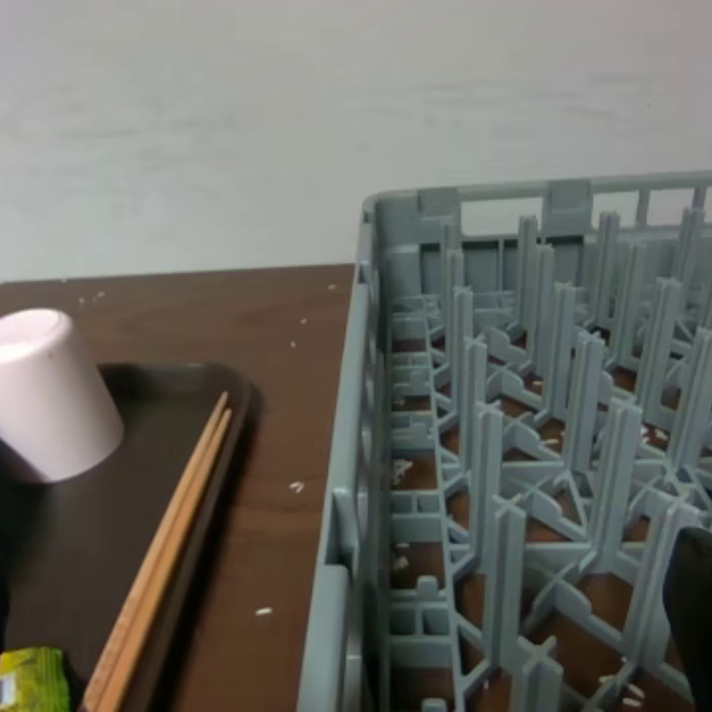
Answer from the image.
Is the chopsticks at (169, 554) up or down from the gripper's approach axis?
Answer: In the gripper frame, pointing straight at the chopsticks at (169, 554) requires the gripper to move down.
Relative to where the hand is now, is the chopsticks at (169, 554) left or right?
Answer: With respect to the fingers, the chopsticks at (169, 554) are located on the left.
